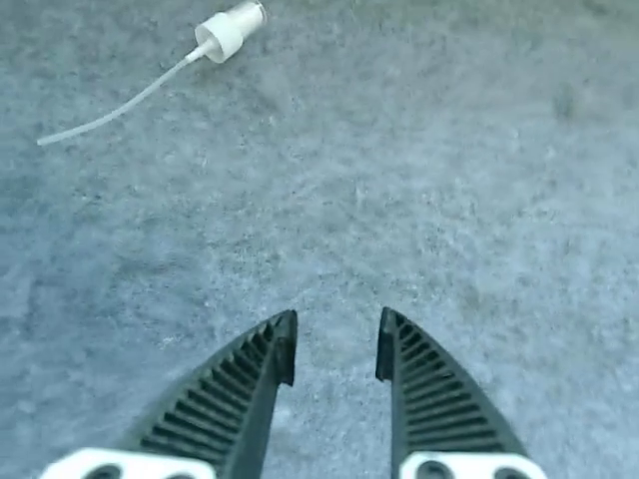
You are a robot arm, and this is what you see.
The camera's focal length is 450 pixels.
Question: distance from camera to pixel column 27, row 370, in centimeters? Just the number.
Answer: 20.3

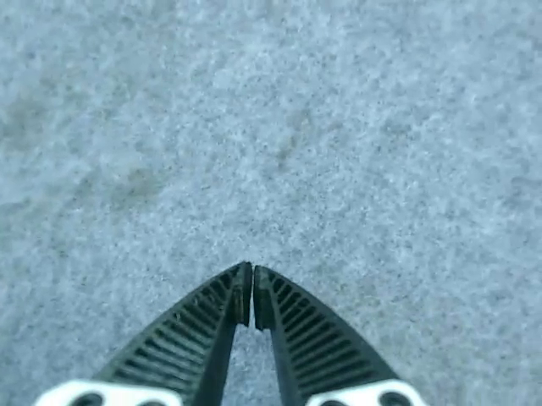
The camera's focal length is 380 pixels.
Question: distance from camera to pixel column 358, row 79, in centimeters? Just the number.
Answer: 14.7

